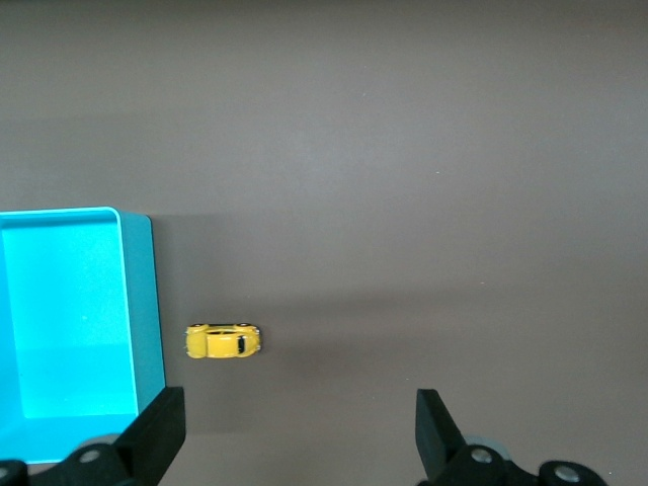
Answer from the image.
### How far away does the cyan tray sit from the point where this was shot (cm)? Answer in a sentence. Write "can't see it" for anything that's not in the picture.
The z-distance from the camera to the cyan tray is 51.8 cm.

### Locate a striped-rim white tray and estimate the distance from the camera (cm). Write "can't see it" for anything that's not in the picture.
can't see it

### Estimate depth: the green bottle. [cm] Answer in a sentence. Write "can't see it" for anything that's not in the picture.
can't see it

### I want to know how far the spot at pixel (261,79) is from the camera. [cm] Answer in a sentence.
Along the camera's viewing axis, the spot at pixel (261,79) is 54.5 cm out.

